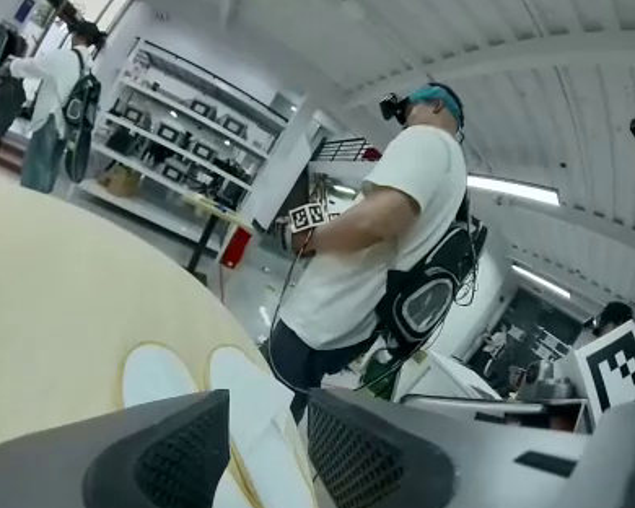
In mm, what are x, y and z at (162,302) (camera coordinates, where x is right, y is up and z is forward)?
(-284, -87, 392)

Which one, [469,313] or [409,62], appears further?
[469,313]

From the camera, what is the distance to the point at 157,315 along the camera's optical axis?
1.156 ft

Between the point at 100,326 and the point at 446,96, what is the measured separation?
42.55 inches

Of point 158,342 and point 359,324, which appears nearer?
point 158,342

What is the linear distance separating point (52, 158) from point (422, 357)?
3030mm

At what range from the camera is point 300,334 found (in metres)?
0.662

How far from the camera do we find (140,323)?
312 mm

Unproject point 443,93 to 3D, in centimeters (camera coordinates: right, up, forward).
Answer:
(43.5, 53.3, 73.6)

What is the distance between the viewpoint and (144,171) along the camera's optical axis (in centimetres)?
233.2

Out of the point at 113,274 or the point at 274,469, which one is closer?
the point at 274,469

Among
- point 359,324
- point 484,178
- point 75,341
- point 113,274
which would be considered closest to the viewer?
point 75,341

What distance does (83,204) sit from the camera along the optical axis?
1.987 metres

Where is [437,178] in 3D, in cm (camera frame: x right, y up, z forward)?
(30.5, 19.1, 60.6)

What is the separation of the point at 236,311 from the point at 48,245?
1.939 metres

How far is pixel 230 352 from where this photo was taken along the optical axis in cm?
35.0

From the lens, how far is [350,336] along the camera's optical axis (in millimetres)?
676

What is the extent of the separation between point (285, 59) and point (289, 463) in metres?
4.073

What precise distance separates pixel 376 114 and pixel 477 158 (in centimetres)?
159.5

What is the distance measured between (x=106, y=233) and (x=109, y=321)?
0.324m

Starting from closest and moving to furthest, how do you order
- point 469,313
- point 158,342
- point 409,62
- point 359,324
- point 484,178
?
point 158,342, point 359,324, point 409,62, point 484,178, point 469,313

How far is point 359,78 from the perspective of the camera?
2920 millimetres

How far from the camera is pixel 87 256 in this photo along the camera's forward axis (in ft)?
1.168
